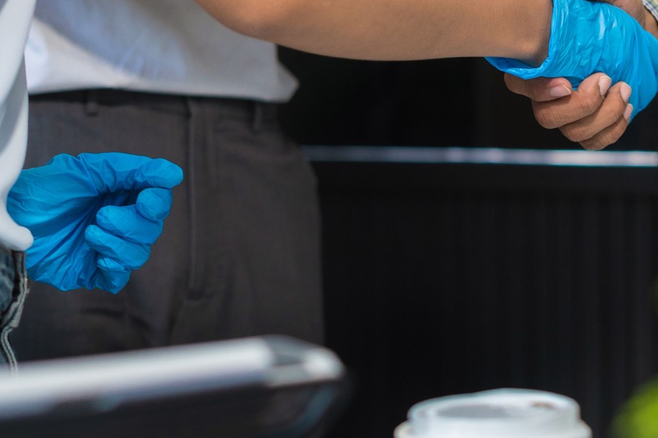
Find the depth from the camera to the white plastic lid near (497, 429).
~40.2 in

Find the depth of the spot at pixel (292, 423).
~33.8 in

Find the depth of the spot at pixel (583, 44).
~56.3 in

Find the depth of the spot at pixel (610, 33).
~57.5 in

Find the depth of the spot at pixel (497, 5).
~51.7 in

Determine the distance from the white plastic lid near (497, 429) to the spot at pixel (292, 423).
~7.2 in

